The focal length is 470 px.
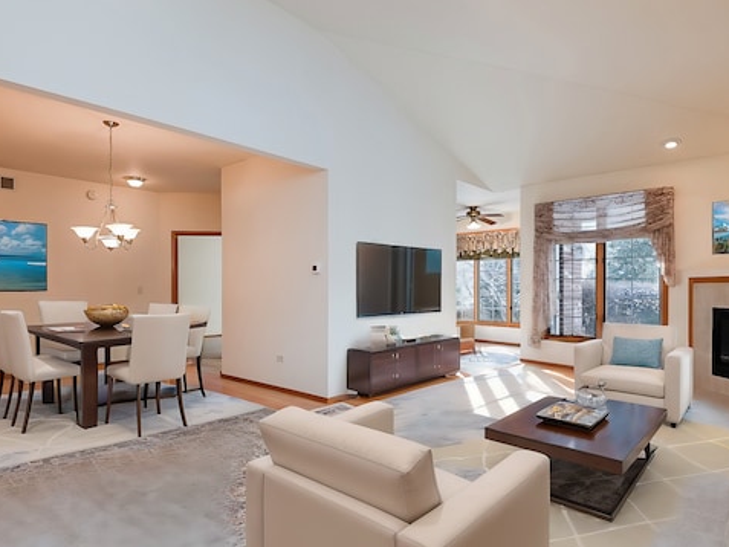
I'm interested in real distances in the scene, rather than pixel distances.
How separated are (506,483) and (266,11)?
15.0 feet

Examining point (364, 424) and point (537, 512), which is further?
point (364, 424)

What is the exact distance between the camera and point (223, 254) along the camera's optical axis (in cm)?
629

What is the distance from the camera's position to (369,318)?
5563mm

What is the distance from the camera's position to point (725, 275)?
5.17m

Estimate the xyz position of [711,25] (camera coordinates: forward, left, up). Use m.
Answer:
(3.34, -2.50, 1.79)

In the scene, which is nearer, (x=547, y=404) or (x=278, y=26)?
(x=547, y=404)

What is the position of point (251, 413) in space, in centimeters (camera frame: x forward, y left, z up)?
(451, 108, -134)

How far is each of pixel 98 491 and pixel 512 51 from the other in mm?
4685

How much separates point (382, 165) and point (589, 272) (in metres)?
3.52

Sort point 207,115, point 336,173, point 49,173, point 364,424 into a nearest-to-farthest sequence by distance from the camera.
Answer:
point 364,424, point 207,115, point 336,173, point 49,173

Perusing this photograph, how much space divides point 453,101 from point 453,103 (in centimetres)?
3

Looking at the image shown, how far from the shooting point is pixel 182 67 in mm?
3861

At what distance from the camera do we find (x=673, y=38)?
359 cm

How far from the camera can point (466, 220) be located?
9904 mm

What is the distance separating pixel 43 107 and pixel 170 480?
3.42m

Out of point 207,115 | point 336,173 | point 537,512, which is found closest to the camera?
point 537,512

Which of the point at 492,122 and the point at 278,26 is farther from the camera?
the point at 492,122

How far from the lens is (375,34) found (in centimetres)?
468

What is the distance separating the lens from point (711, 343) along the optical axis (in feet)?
17.4

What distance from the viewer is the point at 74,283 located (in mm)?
7070

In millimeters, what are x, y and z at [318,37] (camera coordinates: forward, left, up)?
(5012, 473, 2468)

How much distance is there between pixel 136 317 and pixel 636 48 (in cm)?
466
